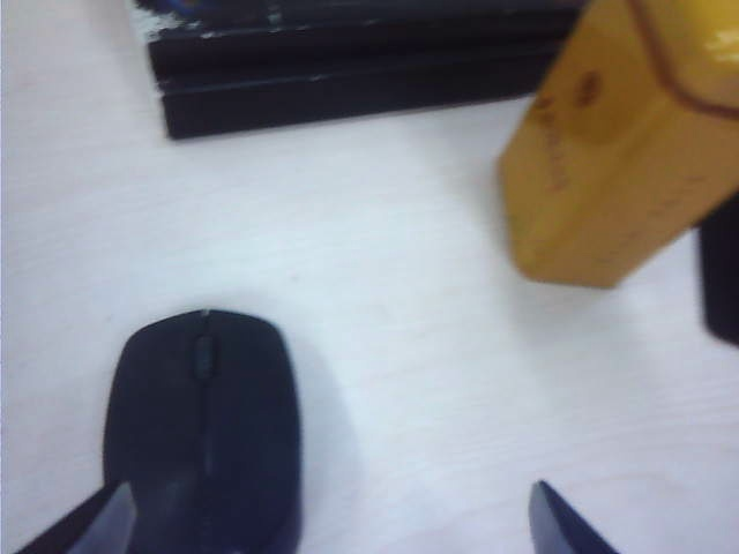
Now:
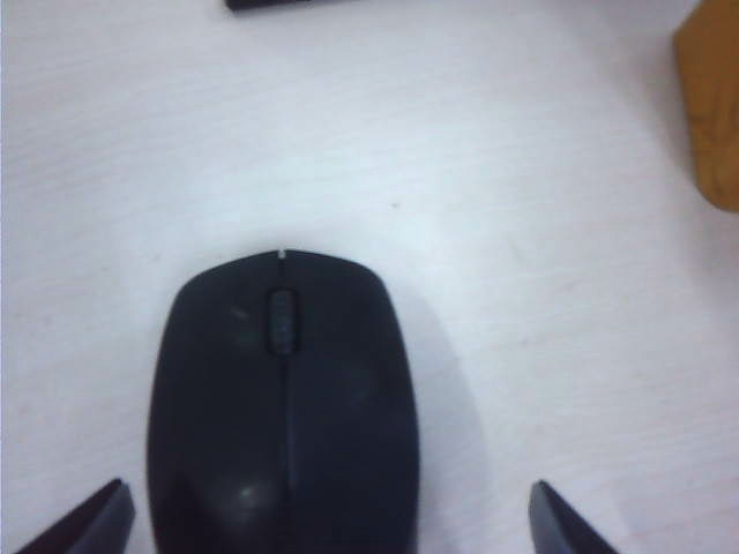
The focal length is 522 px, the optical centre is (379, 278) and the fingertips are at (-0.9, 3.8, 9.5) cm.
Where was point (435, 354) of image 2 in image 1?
[321, 386]
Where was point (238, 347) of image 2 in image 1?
[171, 376]
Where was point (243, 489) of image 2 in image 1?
[170, 486]
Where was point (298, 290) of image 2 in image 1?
[218, 336]
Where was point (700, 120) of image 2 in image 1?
[513, 219]
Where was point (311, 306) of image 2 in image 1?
[226, 346]
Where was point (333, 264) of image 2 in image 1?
[243, 319]
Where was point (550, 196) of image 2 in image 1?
[408, 272]
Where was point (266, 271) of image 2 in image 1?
[194, 323]
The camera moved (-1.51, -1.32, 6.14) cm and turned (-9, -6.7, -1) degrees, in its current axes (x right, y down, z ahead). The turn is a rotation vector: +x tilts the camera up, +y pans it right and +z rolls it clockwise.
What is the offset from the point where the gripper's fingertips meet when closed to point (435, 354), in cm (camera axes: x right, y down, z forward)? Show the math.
Same point in image 1: (321, 386)
Lens distortion: small
Without the rotation = (321, 386) rotated by (9, 6.7, 1) degrees = (382, 302)
Parallax in x = 382 - 435 = -53 px
Pixels from centre = 382 - 379 = 3 px
Depth = (focal length * move right - pixels from centre * move ahead) / parallax = (522 * (-1.51) - 3 * 6.14) / (-53) = (-788.22 - 18.42) / (-53) = -806.64 / (-53) = 15.2 cm
Right of the camera = (x - centre x) * depth / focal length = (435 - 379) * 15.2 / 522 = 1.6 cm
Down from the camera = (y - centre y) * depth / focal length = (354 - 278) * 15.2 / 522 = 2.2 cm
From the fingertips = (right, down, depth) - fingertips = (1.6, 2.2, 15.2) - (-0.9, 3.8, 9.5) = (2.5, -1.6, 5.7) cm
Between the fingers? no
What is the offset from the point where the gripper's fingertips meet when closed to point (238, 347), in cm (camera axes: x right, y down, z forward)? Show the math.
Same point in image 1: (171, 376)
Lens distortion: small
Without the rotation = (171, 376) rotated by (9, 6.7, 1) degrees = (241, 288)
Parallax in y = 288 - 347 = -59 px
Pixels from centre = 288 - 278 = 10 px
Depth = (focal length * move down - pixels from centre * move ahead) / parallax = (522 * (-1.32) - 10 * 6.14) / (-59) = (-689.04 - 61.4) / (-59) = -750.44 / (-59) = 12.7 cm
Right of the camera = (x - centre x) * depth / focal length = (238 - 379) * 12.7 / 522 = -3.4 cm
Down from the camera = (y - centre y) * depth / focal length = (347 - 278) * 12.7 / 522 = 1.7 cm
From the fingertips = (right, down, depth) - fingertips = (-3.4, 1.7, 12.7) - (-0.9, 3.8, 9.5) = (-2.5, -2.1, 3.2) cm
Between the fingers? no
